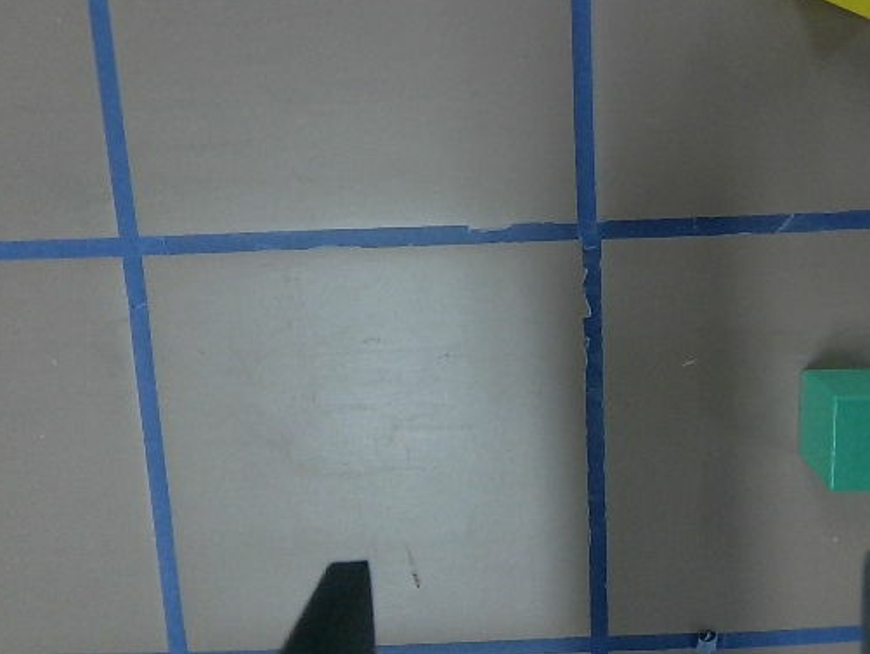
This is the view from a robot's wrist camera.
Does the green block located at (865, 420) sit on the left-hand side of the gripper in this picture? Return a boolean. false
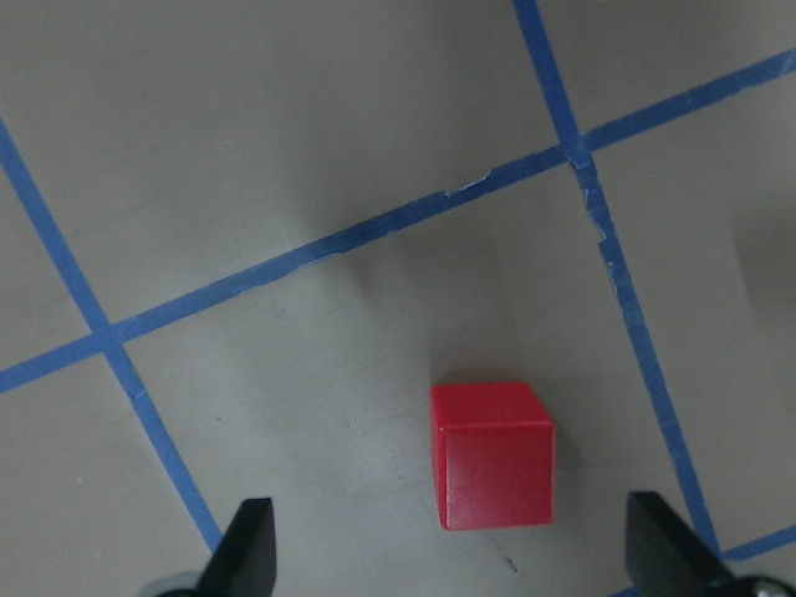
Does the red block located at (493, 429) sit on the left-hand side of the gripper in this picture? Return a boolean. false
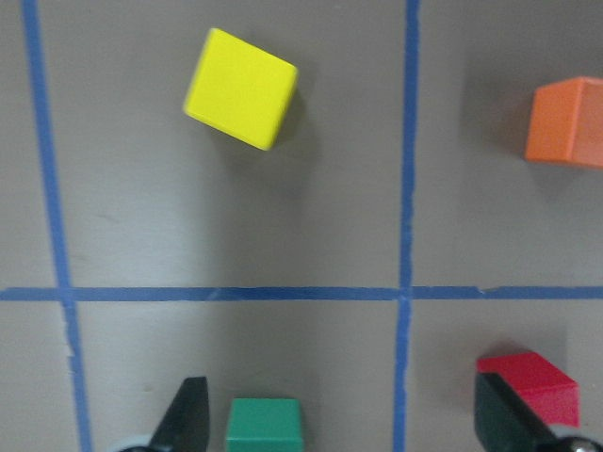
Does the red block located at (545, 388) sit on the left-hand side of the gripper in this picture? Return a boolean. false
